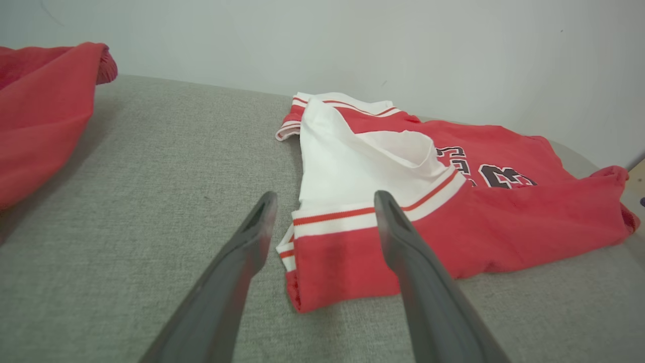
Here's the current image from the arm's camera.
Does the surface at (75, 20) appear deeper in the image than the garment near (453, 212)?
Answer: Yes.
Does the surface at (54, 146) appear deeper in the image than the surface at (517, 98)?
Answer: No.
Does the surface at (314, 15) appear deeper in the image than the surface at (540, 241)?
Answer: Yes.
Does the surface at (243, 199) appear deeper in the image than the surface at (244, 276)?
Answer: Yes.
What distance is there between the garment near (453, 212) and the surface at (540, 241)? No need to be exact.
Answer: 83mm.
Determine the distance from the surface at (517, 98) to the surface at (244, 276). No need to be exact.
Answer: 772mm.
